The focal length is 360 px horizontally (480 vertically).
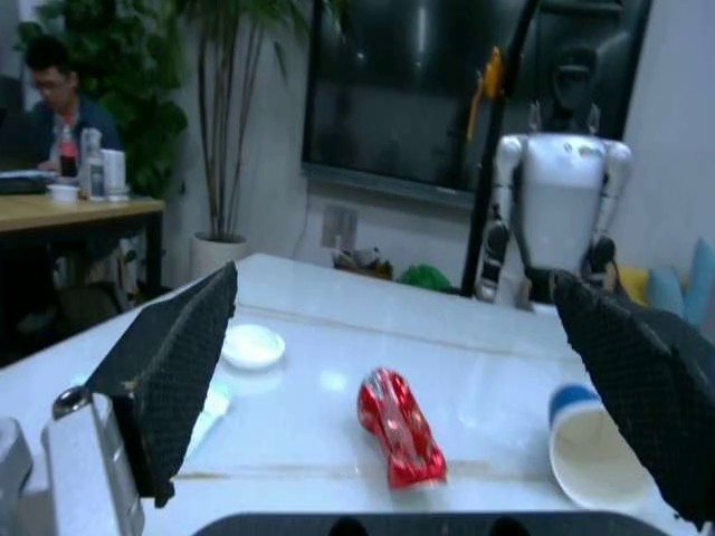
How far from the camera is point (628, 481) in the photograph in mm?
357

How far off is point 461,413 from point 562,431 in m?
0.128

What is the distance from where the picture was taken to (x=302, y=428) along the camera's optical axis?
15.67 inches

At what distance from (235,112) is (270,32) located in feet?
1.584

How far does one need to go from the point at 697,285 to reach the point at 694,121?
2.374 ft

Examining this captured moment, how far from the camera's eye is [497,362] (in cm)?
63.7

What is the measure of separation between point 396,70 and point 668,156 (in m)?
1.696

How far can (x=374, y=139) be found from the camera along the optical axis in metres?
2.413

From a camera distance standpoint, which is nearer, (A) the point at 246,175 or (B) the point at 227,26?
(B) the point at 227,26

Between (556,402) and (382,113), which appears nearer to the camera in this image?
(556,402)

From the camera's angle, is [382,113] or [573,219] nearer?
[573,219]

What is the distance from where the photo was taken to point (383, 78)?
235.0 centimetres

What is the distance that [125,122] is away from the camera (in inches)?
86.87

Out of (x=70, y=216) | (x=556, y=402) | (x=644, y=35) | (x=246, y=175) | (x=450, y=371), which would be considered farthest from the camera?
(x=246, y=175)

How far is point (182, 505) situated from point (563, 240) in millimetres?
1001

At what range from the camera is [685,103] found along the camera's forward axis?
2.110m

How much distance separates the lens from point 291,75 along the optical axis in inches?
100.05

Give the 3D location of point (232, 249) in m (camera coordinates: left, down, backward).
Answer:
(0.810, -0.092, -2.379)

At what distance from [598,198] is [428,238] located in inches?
62.54

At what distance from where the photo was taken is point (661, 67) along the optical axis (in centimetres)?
210.2

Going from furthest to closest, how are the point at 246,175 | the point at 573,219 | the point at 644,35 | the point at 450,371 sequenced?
1. the point at 246,175
2. the point at 644,35
3. the point at 573,219
4. the point at 450,371

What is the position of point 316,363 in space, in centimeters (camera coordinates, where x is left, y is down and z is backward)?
(5.7, 10.4, -52.5)

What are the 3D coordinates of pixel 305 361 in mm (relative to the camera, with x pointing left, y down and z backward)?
(74, 102, -529)
